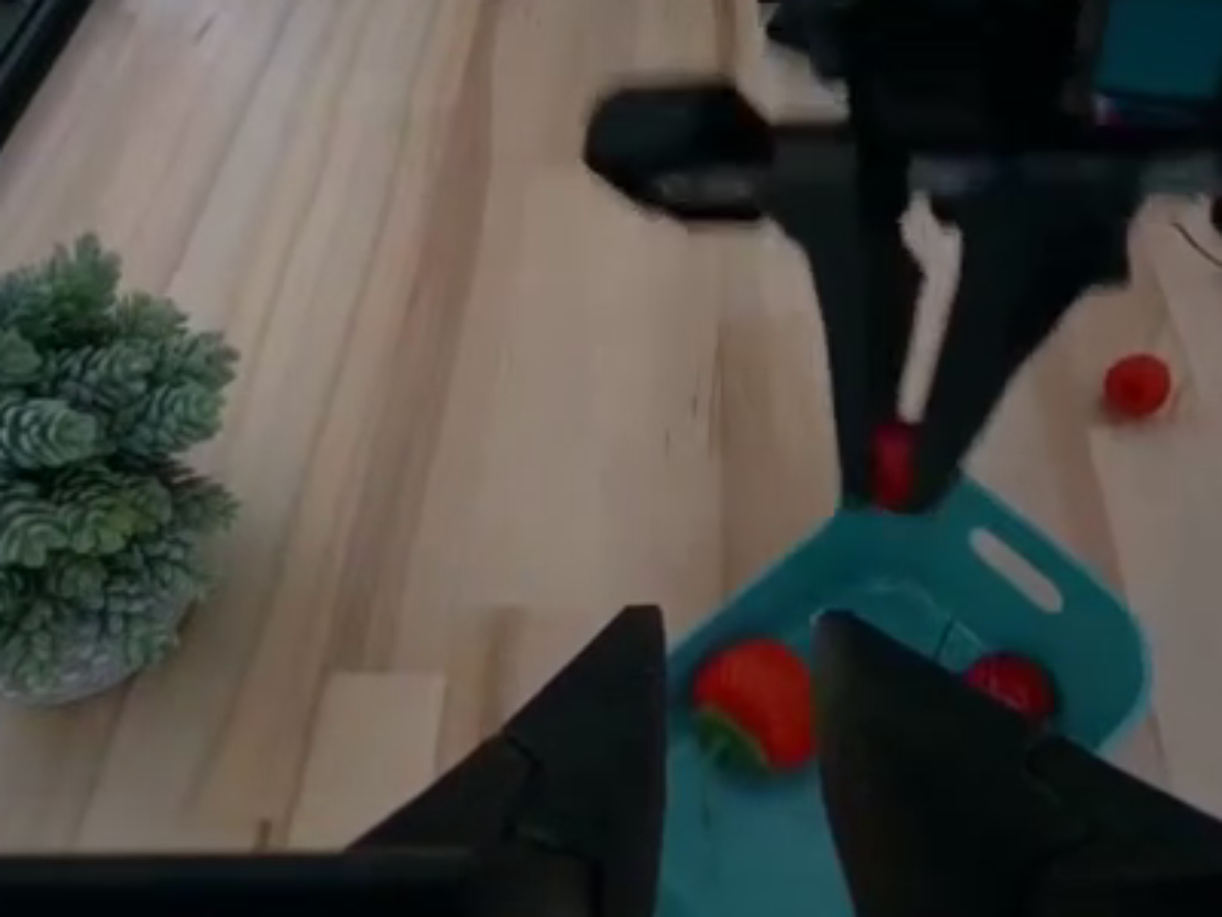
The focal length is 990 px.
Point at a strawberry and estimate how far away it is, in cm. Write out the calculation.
Pixel: (750, 683)
Edge pixels: (746, 643), (757, 765)
Size in the image = √((757 − 746)² + (765 − 643)²) = 122 px
Physical size ≈ 3.6 cm
Distance from the camera = focal length × physical size ÷ size in the image = 990 × 3.6 ÷ 122 = 29.2 cm
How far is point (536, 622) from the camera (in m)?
0.344
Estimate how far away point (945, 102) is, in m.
0.209
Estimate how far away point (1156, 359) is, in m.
0.371
